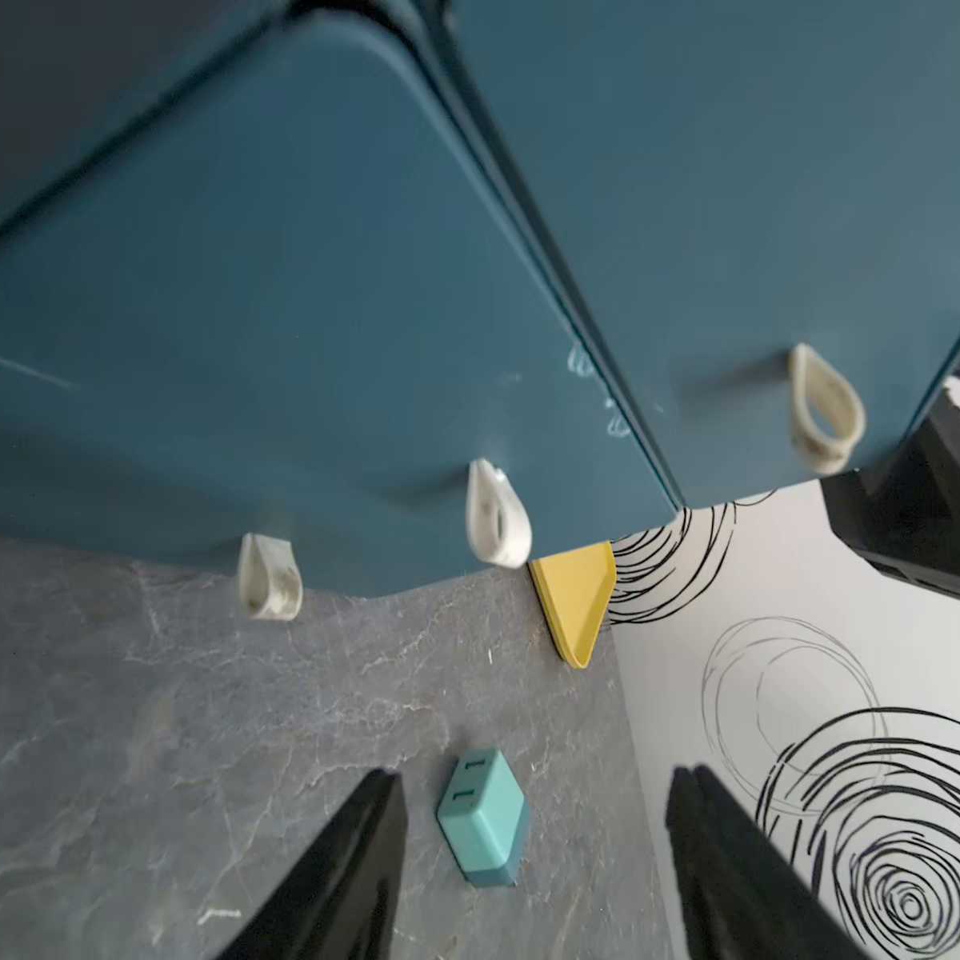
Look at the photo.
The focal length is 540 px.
The depth at the teal plug is 255 millimeters.
For alignment with the teal plug, the direction of travel is left.
